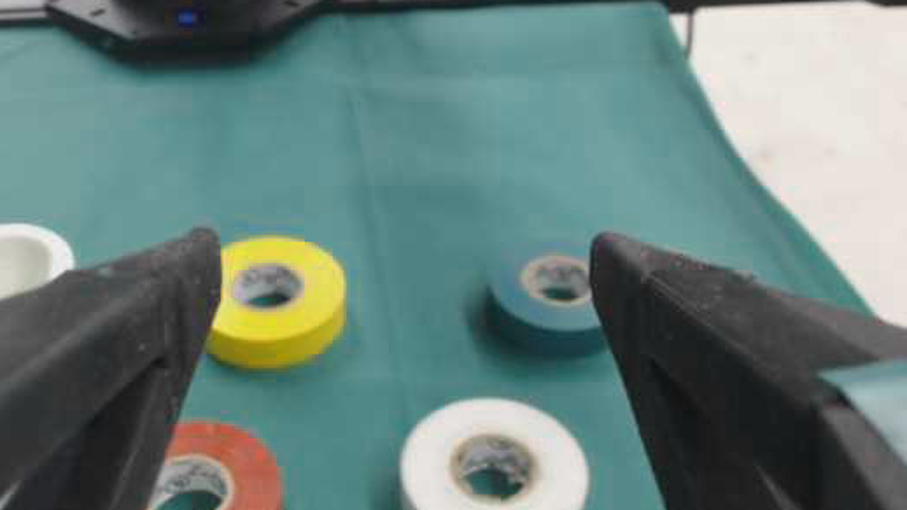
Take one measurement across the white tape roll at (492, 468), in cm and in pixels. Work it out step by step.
True size ≈ 7.5 cm
Opposite edges: (401, 488), (587, 488)
Size in the image = 587 − 401 = 186 px
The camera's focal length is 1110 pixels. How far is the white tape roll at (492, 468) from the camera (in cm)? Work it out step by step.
Distance from the camera = focal length × true size ÷ size in the image = 1110 × 7.5 ÷ 186 = 44.8 cm
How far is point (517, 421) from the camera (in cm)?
47.9
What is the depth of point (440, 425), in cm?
47.7
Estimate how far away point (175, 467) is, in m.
0.46
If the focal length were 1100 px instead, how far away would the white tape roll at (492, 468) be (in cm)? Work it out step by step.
Distance from the camera = focal length × true size ÷ size in the image = 1100 × 7.5 ÷ 186 = 44.4 cm
